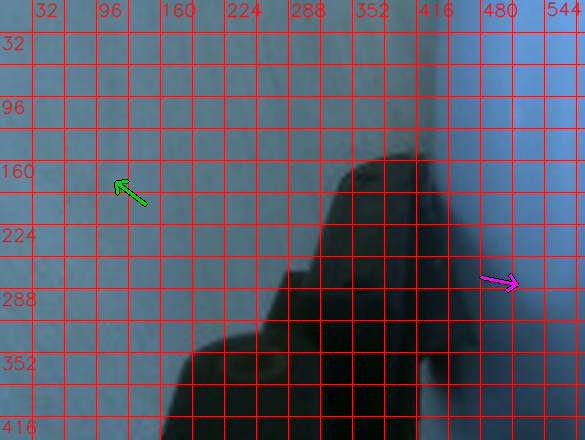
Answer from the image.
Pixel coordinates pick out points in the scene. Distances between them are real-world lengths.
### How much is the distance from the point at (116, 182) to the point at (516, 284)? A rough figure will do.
About 2 inches, straight-line.

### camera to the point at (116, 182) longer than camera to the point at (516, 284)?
Yes

